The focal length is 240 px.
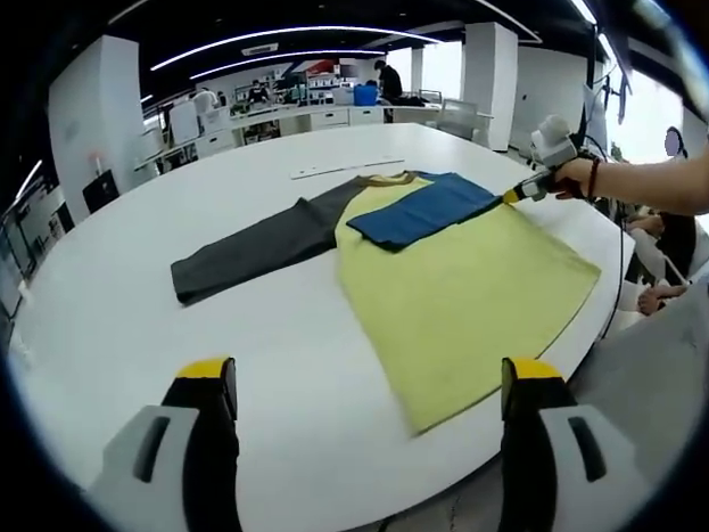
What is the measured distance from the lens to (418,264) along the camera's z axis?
11.01 inches

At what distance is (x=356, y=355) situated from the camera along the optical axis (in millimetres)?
197

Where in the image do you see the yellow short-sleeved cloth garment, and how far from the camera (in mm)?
(463,294), 240 mm

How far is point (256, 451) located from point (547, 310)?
1.055 ft

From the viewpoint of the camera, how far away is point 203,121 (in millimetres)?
1598

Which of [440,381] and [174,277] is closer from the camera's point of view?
[440,381]

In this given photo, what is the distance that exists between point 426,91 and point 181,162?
451.8cm

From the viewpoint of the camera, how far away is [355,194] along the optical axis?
42.3 centimetres

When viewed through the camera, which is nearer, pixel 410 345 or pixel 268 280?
pixel 410 345

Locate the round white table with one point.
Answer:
(128, 334)

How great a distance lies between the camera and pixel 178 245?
0.343 metres

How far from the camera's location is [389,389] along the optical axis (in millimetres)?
173

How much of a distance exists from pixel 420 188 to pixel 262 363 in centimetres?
38.9

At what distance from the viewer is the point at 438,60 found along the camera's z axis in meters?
3.944

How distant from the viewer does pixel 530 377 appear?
71mm

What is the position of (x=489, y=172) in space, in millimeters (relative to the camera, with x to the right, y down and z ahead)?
(364, -252, 540)

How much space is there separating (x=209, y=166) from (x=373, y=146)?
598mm

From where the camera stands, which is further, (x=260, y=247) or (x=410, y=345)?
(x=260, y=247)

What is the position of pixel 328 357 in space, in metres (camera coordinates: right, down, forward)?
(-0.023, 0.079, 0.198)
